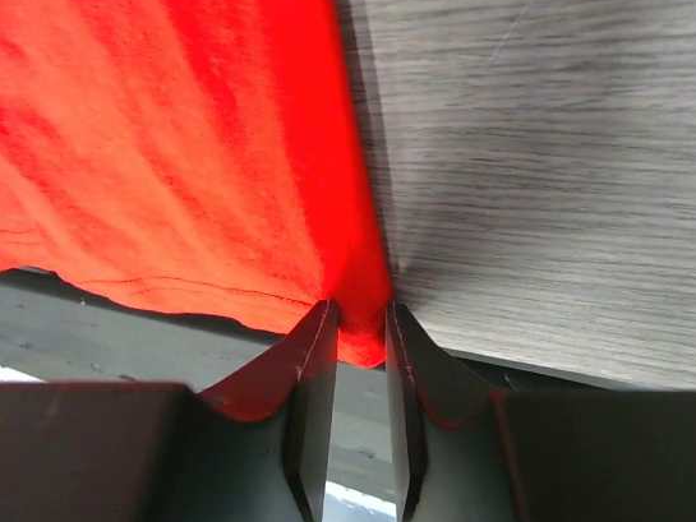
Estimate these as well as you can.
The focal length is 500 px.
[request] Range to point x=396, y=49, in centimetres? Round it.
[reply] Depth: 10 centimetres.
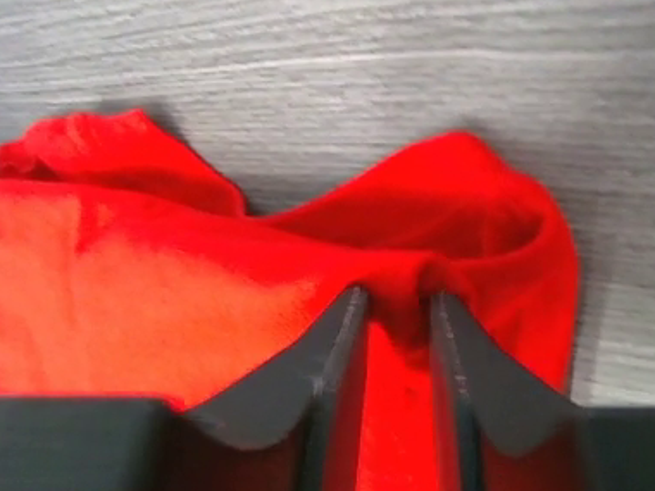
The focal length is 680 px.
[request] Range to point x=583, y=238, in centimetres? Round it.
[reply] Depth: 15 centimetres.
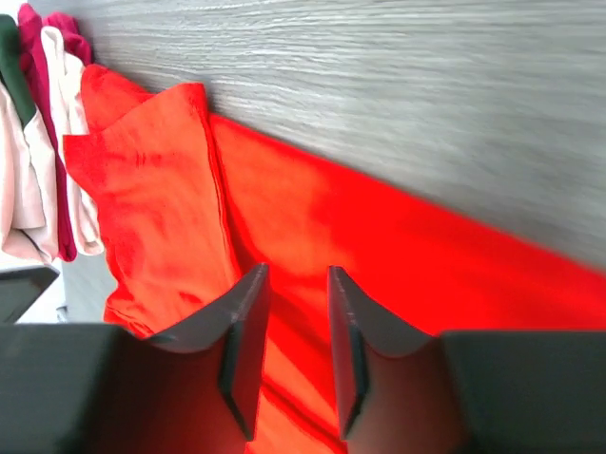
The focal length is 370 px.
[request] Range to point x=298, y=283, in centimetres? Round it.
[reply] Depth: 20 centimetres.
